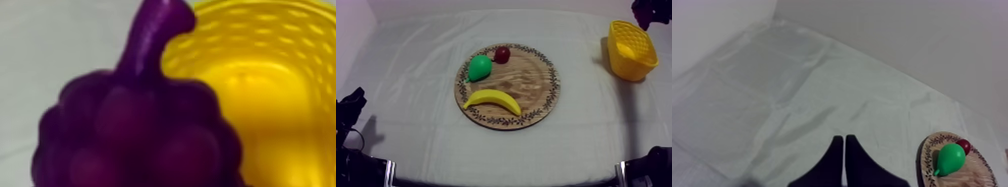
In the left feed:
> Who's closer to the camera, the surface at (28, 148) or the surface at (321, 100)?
The surface at (321, 100).
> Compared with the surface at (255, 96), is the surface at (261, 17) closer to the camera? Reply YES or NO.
YES.
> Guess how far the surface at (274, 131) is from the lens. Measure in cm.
36.4 cm.
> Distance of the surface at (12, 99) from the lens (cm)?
42.8 cm.
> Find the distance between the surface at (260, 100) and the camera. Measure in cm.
37.5 cm.
